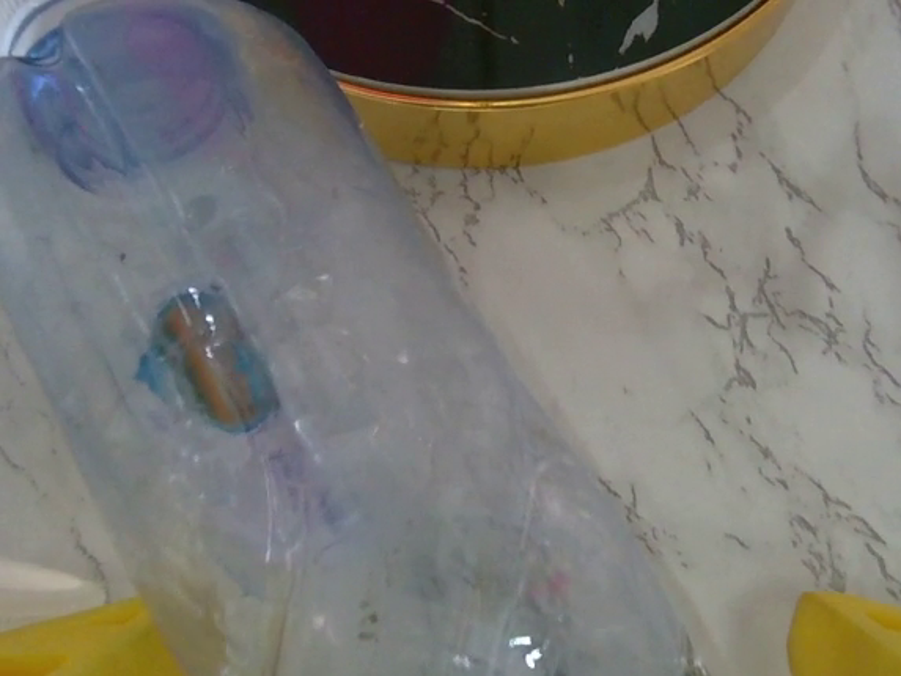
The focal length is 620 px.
**Question:** Quick sanity check: is the gold-rimmed black disc @ [551, 102] closer than 6 inches to the end effector tips? True or false?
**Answer:** True.

